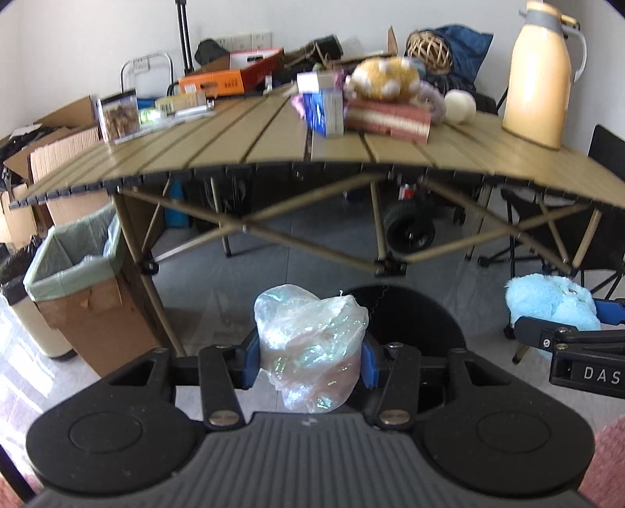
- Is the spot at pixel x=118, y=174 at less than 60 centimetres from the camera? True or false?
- True
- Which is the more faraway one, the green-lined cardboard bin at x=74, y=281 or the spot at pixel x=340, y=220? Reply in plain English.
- Between the green-lined cardboard bin at x=74, y=281 and the spot at pixel x=340, y=220, the greater distance from the camera belongs to the spot at pixel x=340, y=220.
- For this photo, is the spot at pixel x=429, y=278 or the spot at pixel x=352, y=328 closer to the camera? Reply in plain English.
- Looking at the spot at pixel x=429, y=278 and the spot at pixel x=352, y=328, the camera sits closer to the spot at pixel x=352, y=328.
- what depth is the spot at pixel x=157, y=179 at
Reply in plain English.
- The camera sees the spot at pixel x=157, y=179 at a depth of 25.5 centimetres.
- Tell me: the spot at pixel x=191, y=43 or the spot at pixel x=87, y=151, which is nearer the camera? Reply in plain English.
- Checking the spot at pixel x=191, y=43 against the spot at pixel x=87, y=151, the one with less depth is the spot at pixel x=87, y=151.
